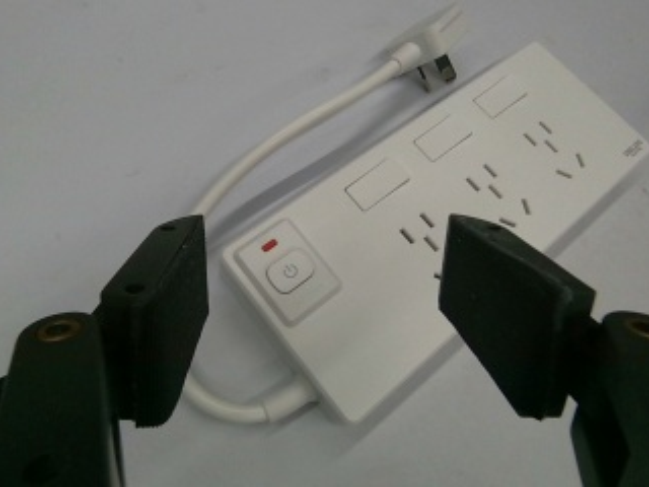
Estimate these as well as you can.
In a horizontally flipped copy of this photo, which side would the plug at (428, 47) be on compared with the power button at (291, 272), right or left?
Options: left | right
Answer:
left
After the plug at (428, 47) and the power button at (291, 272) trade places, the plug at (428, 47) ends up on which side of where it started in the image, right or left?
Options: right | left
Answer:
left
